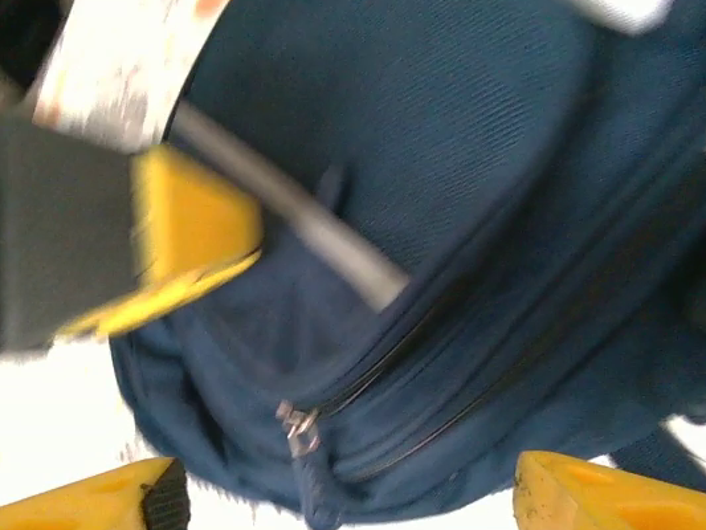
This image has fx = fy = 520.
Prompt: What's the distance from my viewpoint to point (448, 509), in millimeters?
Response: ~178 mm

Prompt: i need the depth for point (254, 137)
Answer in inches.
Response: ~9 in

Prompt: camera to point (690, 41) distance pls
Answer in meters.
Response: ~0.14 m

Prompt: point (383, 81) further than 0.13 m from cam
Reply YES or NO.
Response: YES

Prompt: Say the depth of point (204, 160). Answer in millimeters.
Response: ~254 mm

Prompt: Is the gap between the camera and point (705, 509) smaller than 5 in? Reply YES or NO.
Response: YES

